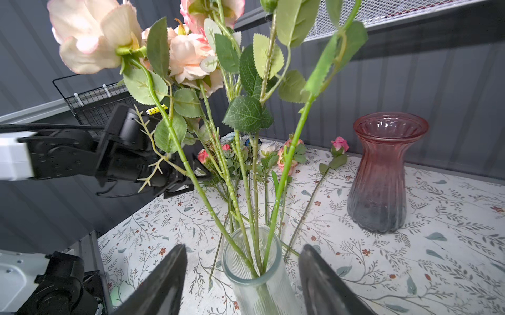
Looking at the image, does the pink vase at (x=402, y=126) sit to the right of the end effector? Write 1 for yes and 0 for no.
1

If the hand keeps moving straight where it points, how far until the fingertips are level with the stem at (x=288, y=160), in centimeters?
8.0cm along the approach axis.

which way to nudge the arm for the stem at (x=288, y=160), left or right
My answer: right.

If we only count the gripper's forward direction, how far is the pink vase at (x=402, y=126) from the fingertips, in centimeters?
23.3cm from the fingertips.

